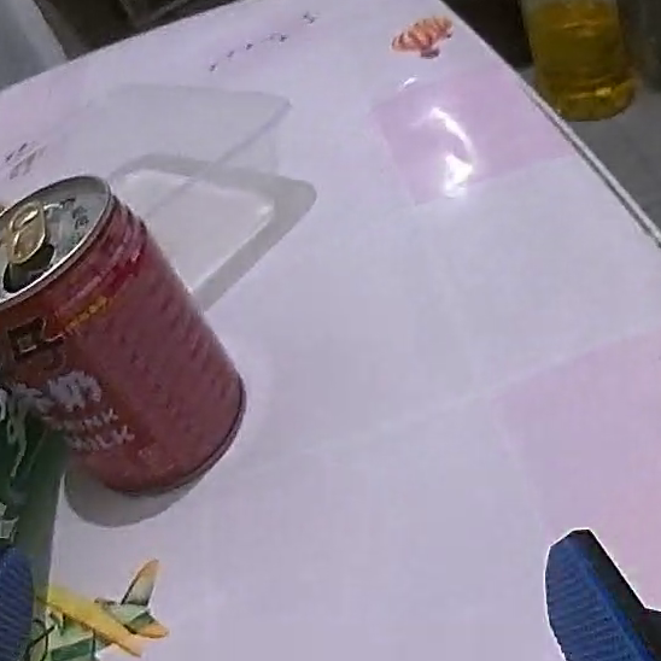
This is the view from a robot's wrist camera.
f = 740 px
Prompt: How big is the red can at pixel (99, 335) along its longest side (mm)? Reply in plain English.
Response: I make the red can at pixel (99, 335) about 107 millimeters.

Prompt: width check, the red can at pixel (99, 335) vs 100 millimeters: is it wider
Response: no

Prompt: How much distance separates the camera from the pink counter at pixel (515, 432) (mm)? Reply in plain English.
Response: 209 millimeters.

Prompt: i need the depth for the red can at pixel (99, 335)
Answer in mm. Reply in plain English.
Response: Maybe 203 millimeters.

